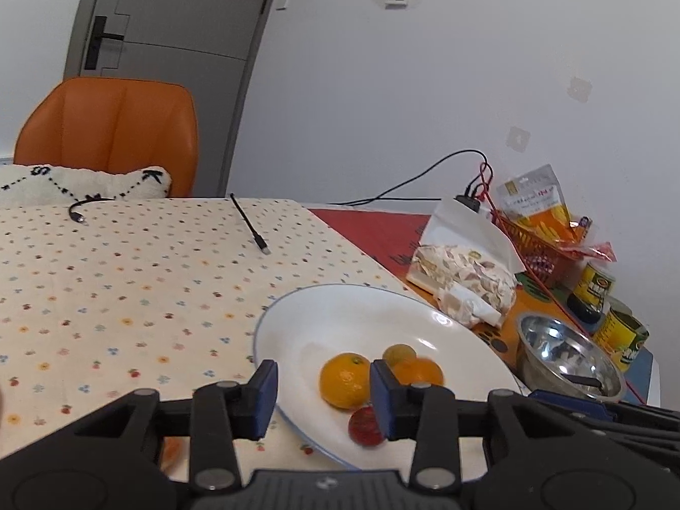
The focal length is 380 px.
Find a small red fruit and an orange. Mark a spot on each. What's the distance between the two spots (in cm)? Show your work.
Small red fruit: at (362, 428), depth ≈ 21.6 cm
Orange: at (345, 376), depth ≈ 23.8 cm
Offset across the image ≈ 3.0 cm
Depth offset = 23.8 - 21.6 = 2.2 cm
Straight-line distance = √(offset across the image² + depth offset²) = √(3.0² + 2.2²) = 3.7 cm
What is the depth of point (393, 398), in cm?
10.9
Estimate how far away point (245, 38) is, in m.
1.51
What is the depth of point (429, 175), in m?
0.99
